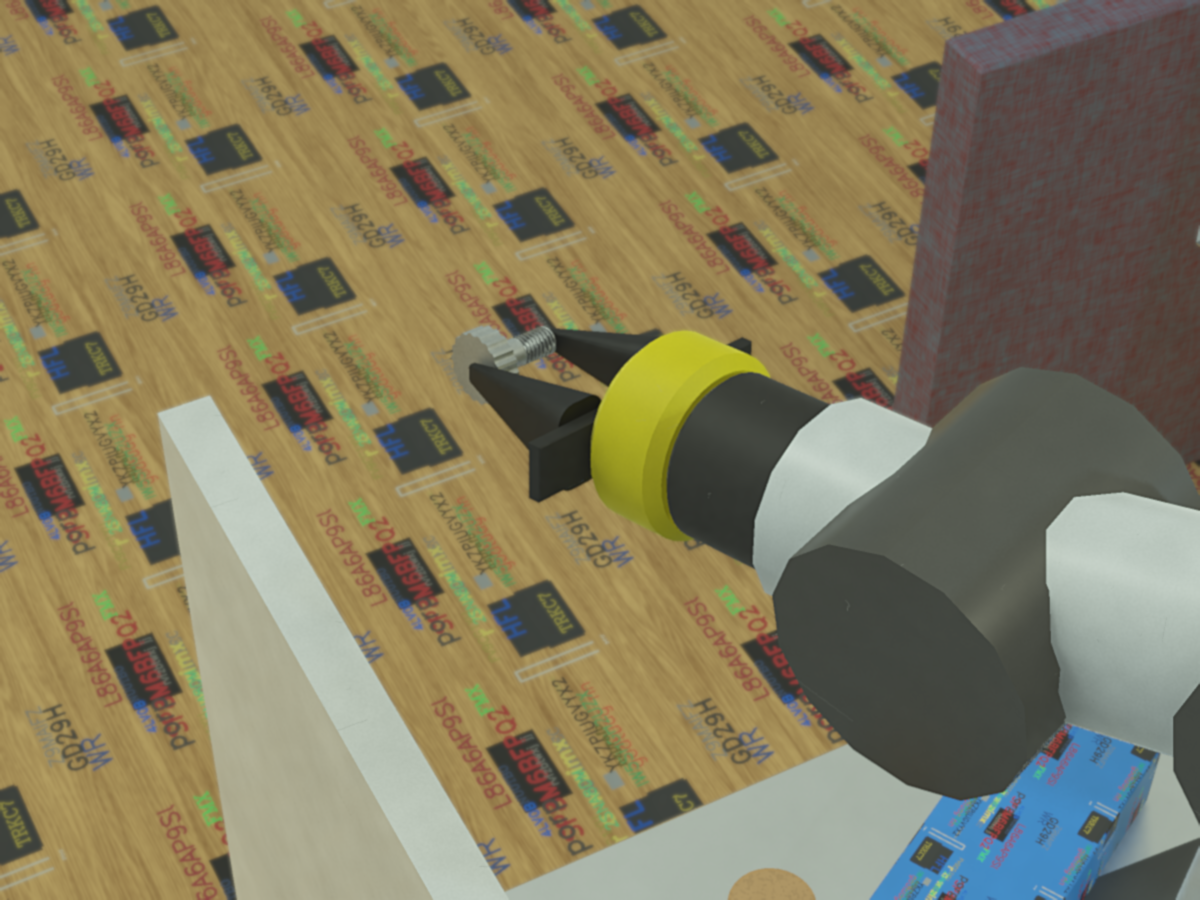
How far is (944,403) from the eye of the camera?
7.681ft

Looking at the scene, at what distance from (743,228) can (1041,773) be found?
1.812 m

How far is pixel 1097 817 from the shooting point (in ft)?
3.734

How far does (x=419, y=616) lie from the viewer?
8.120ft

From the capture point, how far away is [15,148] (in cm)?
300.5

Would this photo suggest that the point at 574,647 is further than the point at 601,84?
No

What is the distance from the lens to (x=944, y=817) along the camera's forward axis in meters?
1.137

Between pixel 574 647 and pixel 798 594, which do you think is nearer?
pixel 798 594

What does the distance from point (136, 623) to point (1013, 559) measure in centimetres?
184.2

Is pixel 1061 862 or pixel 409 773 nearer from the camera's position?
pixel 409 773

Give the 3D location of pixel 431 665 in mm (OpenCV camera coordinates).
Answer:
(-171, 218, 2430)

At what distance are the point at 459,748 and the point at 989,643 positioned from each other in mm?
1680

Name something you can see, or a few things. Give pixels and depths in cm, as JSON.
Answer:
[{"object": "bolt", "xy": [498, 352], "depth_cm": 89.5}]

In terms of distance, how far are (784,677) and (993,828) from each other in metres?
1.294

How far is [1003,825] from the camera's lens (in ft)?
3.721

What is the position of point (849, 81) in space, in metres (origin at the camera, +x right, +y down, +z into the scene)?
(0.325, -0.481, 3.129)

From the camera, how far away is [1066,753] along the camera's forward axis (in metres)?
1.165

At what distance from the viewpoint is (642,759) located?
2.350 meters
